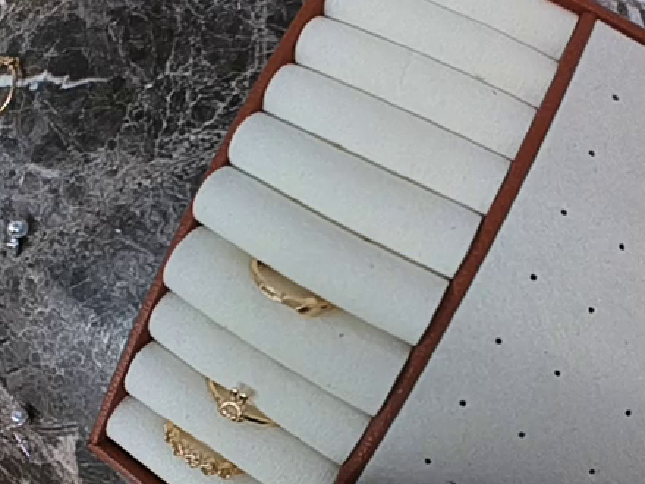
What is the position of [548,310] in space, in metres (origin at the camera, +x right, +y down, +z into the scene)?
(0.045, 0.013, 0.092)

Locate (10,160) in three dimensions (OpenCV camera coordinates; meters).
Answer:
(-0.114, -0.032, 0.160)

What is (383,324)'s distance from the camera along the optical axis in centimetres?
9.8

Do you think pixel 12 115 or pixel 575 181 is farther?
pixel 12 115

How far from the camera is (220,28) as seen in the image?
0.142 m

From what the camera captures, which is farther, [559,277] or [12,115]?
[12,115]

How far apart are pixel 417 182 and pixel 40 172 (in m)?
0.129

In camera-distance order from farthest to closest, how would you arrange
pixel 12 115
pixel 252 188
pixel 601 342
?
pixel 12 115 > pixel 252 188 > pixel 601 342

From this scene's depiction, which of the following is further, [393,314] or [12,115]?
[12,115]

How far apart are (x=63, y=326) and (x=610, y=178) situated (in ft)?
0.521

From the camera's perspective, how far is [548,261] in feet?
0.305

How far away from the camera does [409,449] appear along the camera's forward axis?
0.096m

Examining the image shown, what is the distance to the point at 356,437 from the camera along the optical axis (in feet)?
0.327

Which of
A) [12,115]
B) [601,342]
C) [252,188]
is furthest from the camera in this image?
[12,115]

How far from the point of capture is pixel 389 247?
0.333ft

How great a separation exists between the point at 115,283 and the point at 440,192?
3.90 inches

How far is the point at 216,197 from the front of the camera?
110mm

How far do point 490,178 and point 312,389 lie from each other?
0.057m

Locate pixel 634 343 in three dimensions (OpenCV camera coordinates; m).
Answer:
(0.063, 0.020, 0.087)

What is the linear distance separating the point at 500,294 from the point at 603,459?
0.042m

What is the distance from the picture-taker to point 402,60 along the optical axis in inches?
4.19

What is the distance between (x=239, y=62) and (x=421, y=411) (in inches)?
4.18

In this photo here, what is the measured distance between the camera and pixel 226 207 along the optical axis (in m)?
0.109
